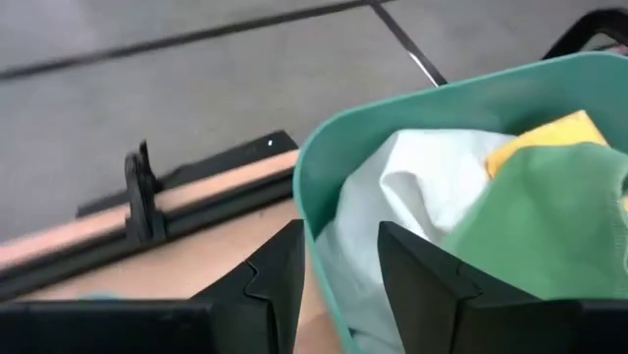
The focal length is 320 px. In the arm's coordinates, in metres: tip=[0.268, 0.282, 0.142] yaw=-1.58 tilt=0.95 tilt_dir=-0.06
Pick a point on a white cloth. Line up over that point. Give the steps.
White cloth: at (431, 187)
Going straight down, the gripper lands at: (316, 321)
Error right in the image ≈ 0.058 m
Error up in the image ≈ 0.052 m
Image right, in the arm's axes = (cos(yaw), sin(yaw)) = (cos(-1.58), sin(-1.58)) = (-0.009, -1.000)
Image up, in the arm's axes = (-sin(yaw), cos(yaw)) = (1.000, -0.009)
Move = error right * image right + error up * image up = 0.058 * (-0.009, -1.000) + 0.052 * (1.000, -0.009) = (0.051, -0.058) m
New position = tip + move = (0.268, 0.282) + (0.051, -0.058) = (0.319, 0.224) m
Distance to move = sqrt(0.051^2 + (-0.058)^2) = 0.077 m
Lined up to begin with (within 0.02 m)? 0.077 >= 0.02, so no
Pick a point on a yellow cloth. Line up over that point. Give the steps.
Yellow cloth: at (549, 138)
Going straight down, the gripper lands at: (316, 321)
Error right in the image ≈ 0.151 m
Error up in the image ≈ 0.097 m
Image right, in the arm's axes = (cos(yaw), sin(yaw)) = (cos(-1.58), sin(-1.58)) = (-0.009, -1.000)
Image up, in the arm's axes = (-sin(yaw), cos(yaw)) = (1.000, -0.009)
Move = error right * image right + error up * image up = 0.151 * (-0.009, -1.000) + 0.097 * (1.000, -0.009) = (0.096, -0.152) m
New position = tip + move = (0.268, 0.282) + (0.096, -0.152) = (0.364, 0.130) m
Distance to move = sqrt(0.096^2 + (-0.152)^2) = 0.180 m
Lined up to begin with (within 0.02 m)? 0.180 >= 0.02, so no
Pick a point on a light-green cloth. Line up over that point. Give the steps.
Light-green cloth: at (549, 231)
Going straight down, the gripper lands at: (316, 321)
Error right in the image ≈ 0.115 m
Error up in the image ≈ 0.025 m
Image right, in the arm's axes = (cos(yaw), sin(yaw)) = (cos(-1.58), sin(-1.58)) = (-0.009, -1.000)
Image up, in the arm's axes = (-sin(yaw), cos(yaw)) = (1.000, -0.009)
Move = error right * image right + error up * image up = 0.115 * (-0.009, -1.000) + 0.025 * (1.000, -0.009) = (0.024, -0.115) m
New position = tip + move = (0.268, 0.282) + (0.024, -0.115) = (0.292, 0.167) m
Distance to move = sqrt(0.024^2 + (-0.115)^2) = 0.117 m
Lined up to begin with (within 0.02 m)? 0.117 >= 0.02, so no
